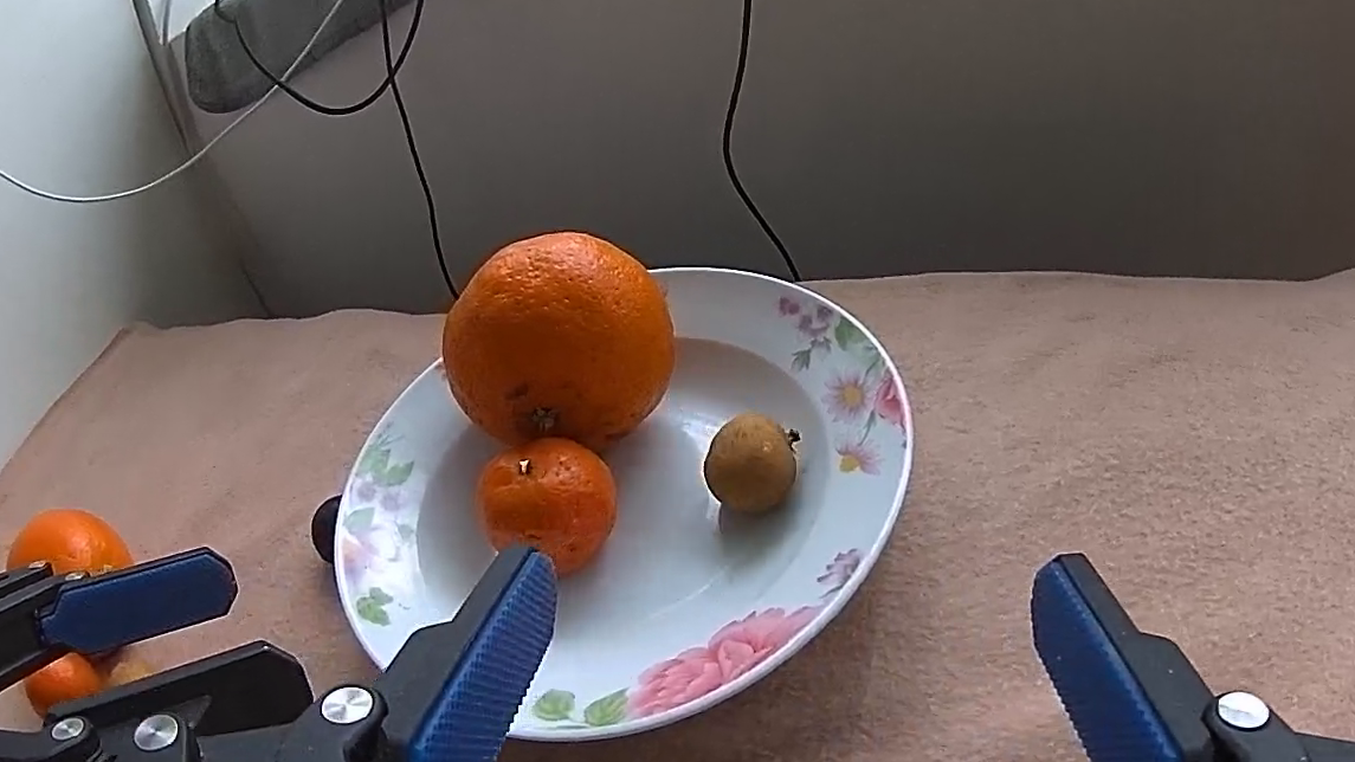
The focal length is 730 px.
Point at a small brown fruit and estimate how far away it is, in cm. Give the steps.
Location: (754, 454)
Edge pixels: (732, 509), (772, 419)
Apparent size = √((772 - 732)² + (509 - 419)²) = 98 px
Real size ≈ 2.8 cm
Depth = focal length · real size / apparent size = 730 · 2.8 / 98 = 20.9 cm
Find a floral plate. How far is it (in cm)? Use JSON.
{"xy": [695, 599], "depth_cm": 19.4}
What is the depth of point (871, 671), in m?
0.175
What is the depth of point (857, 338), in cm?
22.9
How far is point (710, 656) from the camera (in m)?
0.159
